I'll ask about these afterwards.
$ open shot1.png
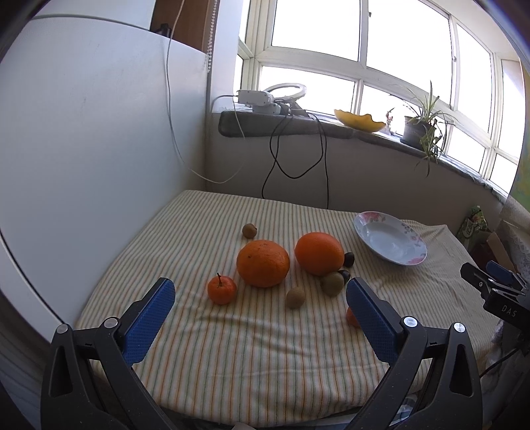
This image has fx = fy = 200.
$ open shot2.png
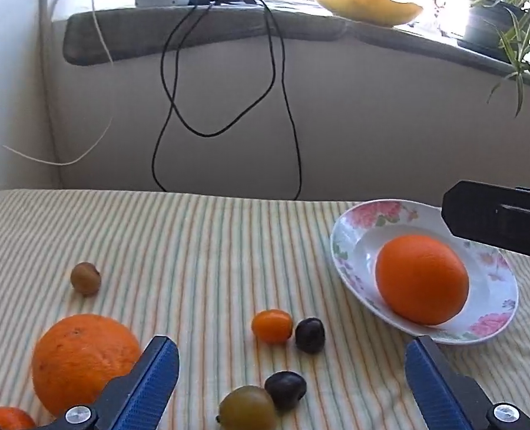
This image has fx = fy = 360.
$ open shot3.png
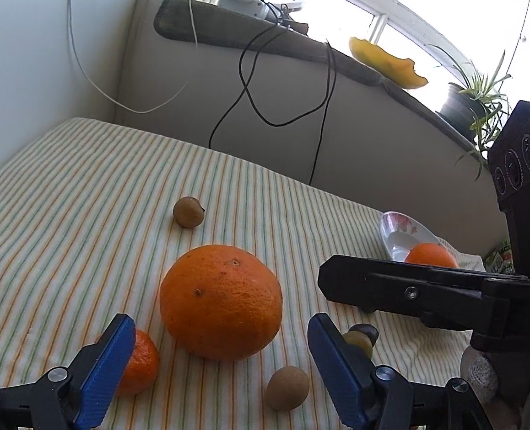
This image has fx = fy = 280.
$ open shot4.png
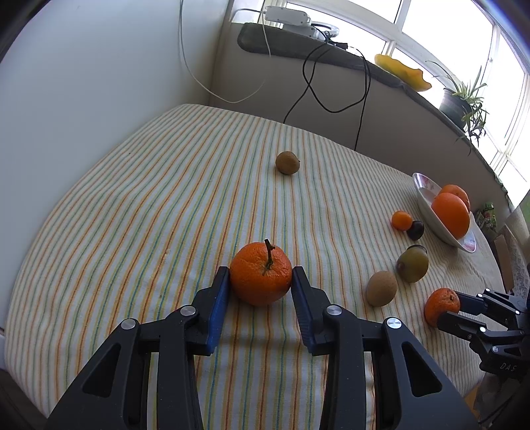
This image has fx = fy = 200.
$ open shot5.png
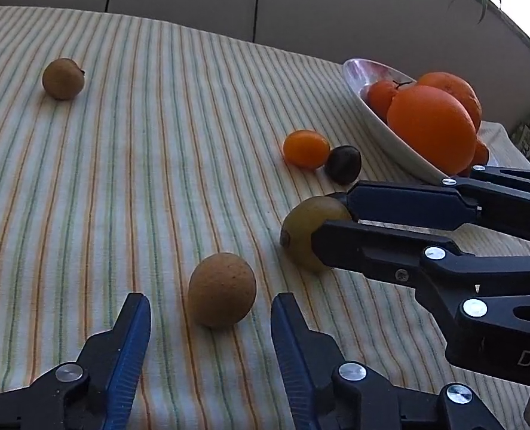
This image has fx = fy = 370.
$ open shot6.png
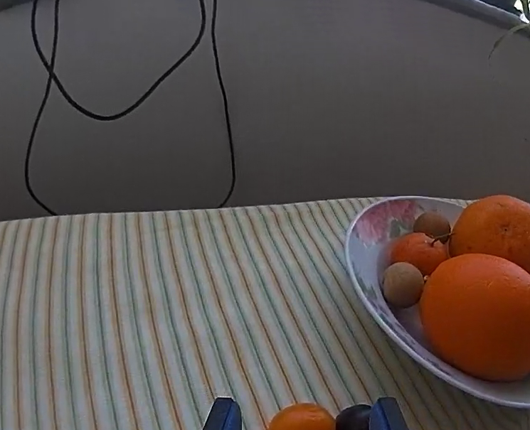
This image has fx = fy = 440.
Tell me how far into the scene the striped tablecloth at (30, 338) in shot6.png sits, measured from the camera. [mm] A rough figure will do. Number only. 194
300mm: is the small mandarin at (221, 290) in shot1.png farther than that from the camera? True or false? false
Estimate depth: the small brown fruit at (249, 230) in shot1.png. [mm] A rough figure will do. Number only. 361
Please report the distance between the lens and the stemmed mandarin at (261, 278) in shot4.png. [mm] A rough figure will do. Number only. 101
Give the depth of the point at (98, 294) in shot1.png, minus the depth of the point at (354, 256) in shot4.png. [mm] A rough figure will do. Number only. 51
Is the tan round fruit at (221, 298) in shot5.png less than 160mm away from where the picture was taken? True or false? true
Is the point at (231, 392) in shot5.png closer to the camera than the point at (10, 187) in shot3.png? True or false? true
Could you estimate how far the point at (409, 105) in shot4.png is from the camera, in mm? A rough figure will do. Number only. 376
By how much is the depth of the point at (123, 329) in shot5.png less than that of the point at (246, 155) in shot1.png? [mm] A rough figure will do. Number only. 527
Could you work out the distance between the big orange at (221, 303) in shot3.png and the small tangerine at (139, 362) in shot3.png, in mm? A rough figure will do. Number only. 50
